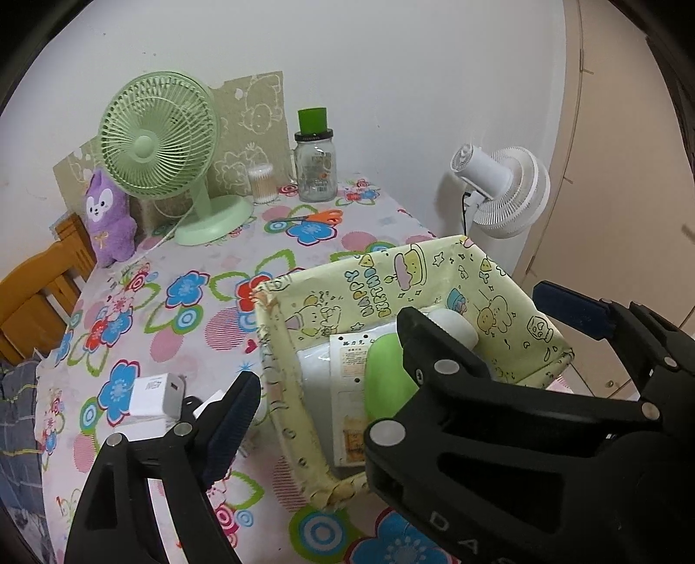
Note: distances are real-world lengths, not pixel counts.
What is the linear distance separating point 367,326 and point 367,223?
236mm

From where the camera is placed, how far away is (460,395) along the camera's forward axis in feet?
0.194

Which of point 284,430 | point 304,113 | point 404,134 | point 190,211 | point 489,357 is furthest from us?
point 404,134

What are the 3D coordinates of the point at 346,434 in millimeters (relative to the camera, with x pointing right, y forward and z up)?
(-3, 178, -96)

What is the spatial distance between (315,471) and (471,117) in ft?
2.913

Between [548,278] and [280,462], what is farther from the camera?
[548,278]

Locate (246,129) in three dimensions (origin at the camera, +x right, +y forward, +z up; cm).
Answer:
(-22.4, 45.1, 37.4)

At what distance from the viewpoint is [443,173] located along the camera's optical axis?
28.21 inches

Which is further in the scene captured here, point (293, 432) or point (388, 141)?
point (388, 141)

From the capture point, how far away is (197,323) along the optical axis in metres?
0.292

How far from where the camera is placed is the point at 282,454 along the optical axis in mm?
193

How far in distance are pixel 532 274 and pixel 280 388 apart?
135.1 cm

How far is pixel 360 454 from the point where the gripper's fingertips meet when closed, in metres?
0.081

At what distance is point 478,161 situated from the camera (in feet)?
1.741

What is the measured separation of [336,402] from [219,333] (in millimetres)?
170

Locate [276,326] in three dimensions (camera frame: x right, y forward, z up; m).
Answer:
(-0.054, 0.190, -0.017)

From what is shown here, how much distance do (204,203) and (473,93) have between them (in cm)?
77.3

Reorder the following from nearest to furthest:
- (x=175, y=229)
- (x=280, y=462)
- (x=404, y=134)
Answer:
(x=280, y=462), (x=175, y=229), (x=404, y=134)

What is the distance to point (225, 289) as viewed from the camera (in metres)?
0.333

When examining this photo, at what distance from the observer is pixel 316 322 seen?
0.746ft

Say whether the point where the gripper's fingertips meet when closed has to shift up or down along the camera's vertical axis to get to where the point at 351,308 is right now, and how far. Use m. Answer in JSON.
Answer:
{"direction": "up", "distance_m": 0.030}

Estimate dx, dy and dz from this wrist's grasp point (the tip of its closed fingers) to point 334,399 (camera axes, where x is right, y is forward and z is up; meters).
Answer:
(-0.012, 0.068, -0.040)

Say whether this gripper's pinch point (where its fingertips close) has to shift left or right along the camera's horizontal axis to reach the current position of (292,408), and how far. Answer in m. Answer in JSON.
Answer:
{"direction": "left", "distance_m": 0.031}

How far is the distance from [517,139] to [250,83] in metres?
0.879

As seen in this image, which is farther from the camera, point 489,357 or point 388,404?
point 489,357

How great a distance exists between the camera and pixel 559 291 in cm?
11.4

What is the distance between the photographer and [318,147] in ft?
1.368
